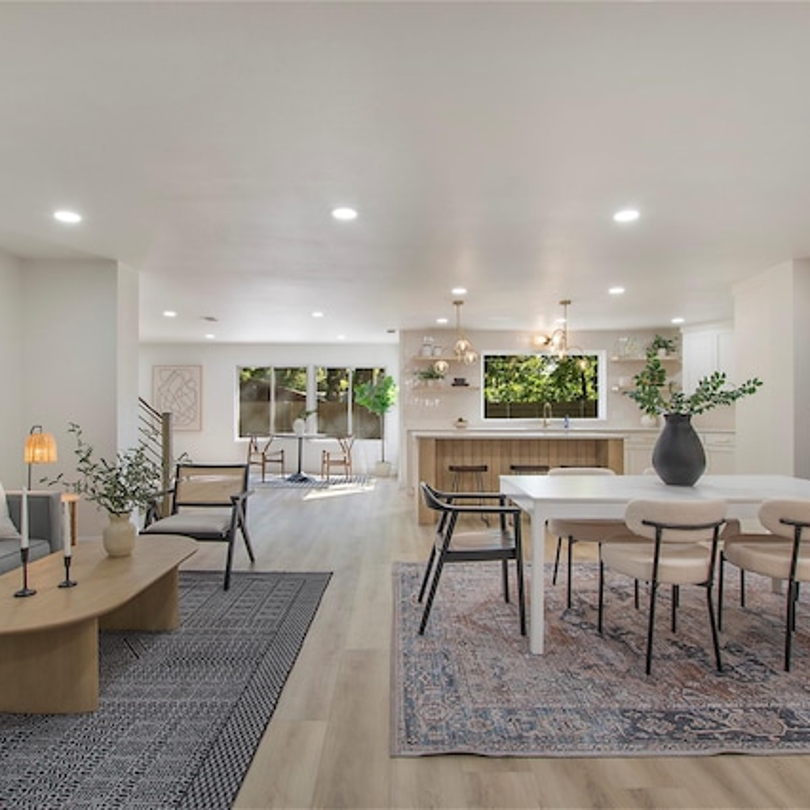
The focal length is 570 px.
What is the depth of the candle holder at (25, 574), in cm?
239.0
